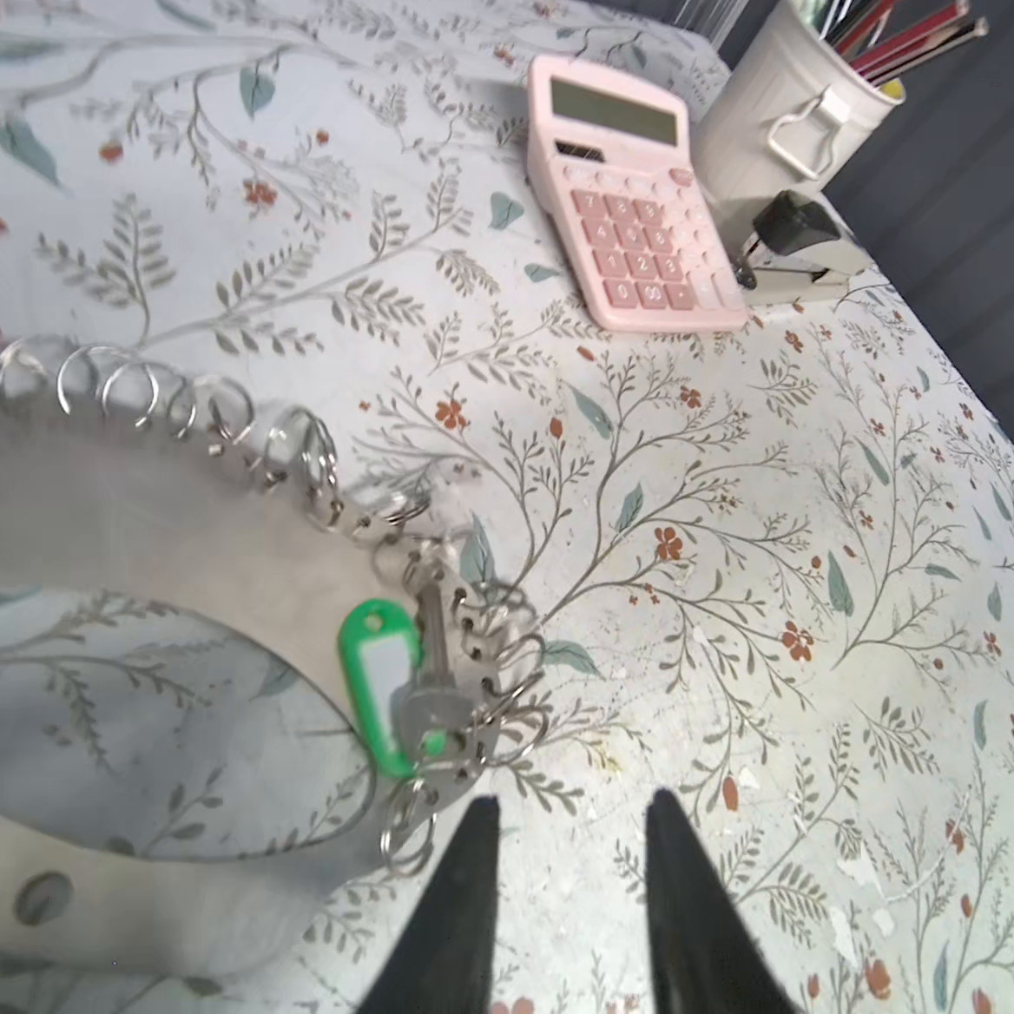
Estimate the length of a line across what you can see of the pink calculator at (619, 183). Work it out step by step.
Real span ≈ 15.2 cm
Edges: (582, 60), (665, 331)
Span in pixels = √((665 - 582)² + (331 - 60)²) = 283 px
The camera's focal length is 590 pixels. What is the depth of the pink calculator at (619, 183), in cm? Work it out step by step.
Depth = focal length × real span / span in pixels = 590 × 15.2 / 283 = 31.7 cm
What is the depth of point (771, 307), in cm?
39.9
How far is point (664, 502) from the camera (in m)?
0.27
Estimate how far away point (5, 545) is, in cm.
14.8
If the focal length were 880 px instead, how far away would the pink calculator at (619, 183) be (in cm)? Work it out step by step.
Depth = focal length × real span / span in pixels = 880 × 15.2 / 283 = 47.3 cm
